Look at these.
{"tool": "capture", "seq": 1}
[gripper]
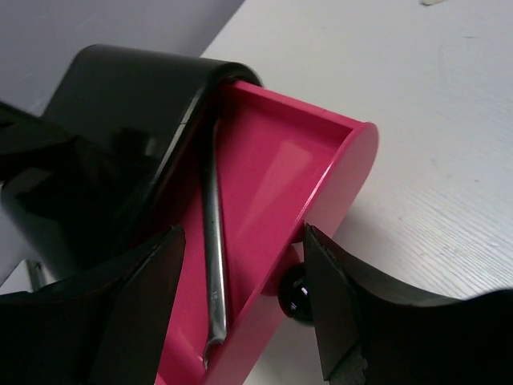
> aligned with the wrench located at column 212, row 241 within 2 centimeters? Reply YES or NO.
NO
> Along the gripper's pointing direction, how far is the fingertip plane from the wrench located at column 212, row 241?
1.4 centimeters or so.
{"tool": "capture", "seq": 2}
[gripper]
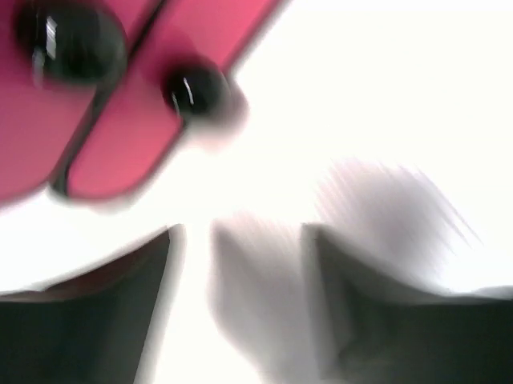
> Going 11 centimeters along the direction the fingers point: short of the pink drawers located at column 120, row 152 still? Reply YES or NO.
NO
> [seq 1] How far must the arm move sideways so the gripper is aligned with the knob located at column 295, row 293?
It comes to 2.5 centimeters right.
